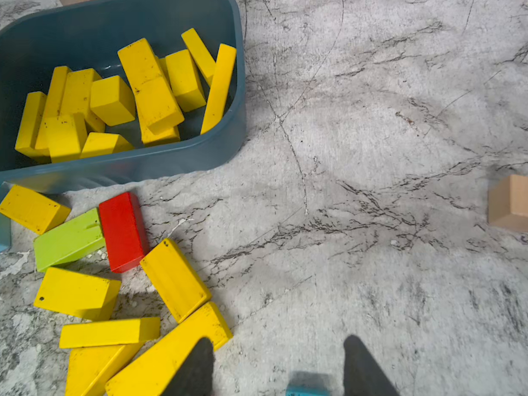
side offset from the fingertips to the blue bin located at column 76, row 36 - left by 21.2 cm
end effector tip to the yellow bar located at column 218, row 92 distance - 20.5 cm
gripper advance to level with the blue bin - 26.9 cm
Own-frame vertical fingertip shift toward the blue bin - up
alignment offset from the gripper's centerline to the yellow block located at column 139, row 384 - left by 10.0 cm; down by 11.9 cm
TCP to the yellow block located at column 139, row 384 along tool axis - 6.4 cm
